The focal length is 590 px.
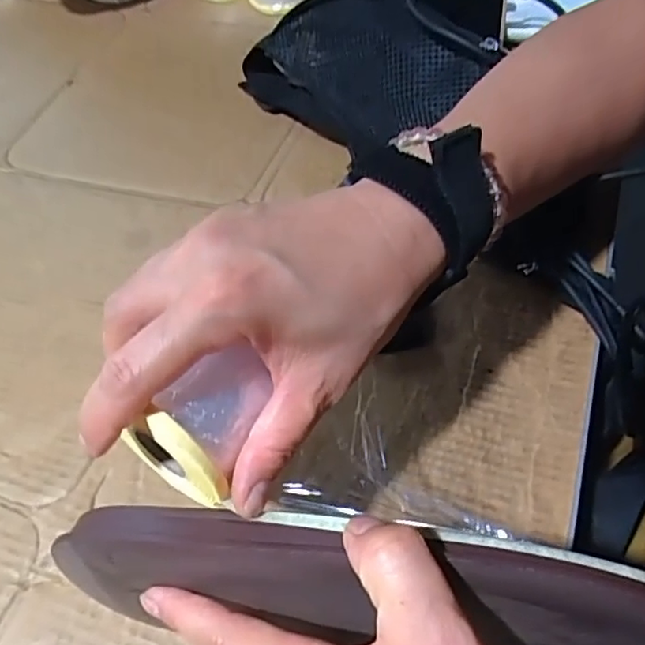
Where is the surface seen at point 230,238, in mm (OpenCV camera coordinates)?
(-32, -29, 207)

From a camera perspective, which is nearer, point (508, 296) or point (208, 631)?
point (208, 631)

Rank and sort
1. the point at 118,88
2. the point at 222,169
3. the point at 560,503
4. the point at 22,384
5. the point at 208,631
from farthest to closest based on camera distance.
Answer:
the point at 118,88 → the point at 222,169 → the point at 22,384 → the point at 560,503 → the point at 208,631

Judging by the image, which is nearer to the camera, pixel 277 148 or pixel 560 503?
pixel 560 503

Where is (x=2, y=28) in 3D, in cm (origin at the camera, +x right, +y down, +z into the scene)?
(-33.4, -30.7, 63.6)

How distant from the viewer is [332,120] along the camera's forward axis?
1.489 feet

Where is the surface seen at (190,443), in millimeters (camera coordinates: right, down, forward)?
(-47, 44, 212)

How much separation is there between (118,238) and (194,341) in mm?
276

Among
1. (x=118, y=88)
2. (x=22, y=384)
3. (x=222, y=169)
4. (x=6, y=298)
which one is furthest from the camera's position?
(x=118, y=88)

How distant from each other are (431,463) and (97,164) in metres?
0.368

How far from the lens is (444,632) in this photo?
166 mm

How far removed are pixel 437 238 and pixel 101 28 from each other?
0.556 metres

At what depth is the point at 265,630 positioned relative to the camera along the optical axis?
208 millimetres

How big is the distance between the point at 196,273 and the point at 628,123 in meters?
0.228

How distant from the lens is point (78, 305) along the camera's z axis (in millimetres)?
406

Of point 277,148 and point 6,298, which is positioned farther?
point 277,148

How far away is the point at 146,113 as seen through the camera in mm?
539

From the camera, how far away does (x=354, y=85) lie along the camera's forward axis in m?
0.426

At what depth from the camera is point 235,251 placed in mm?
203

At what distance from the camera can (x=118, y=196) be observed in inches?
18.38

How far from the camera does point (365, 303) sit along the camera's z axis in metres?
0.216

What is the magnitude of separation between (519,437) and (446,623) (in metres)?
0.176

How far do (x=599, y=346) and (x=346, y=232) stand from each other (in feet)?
0.662
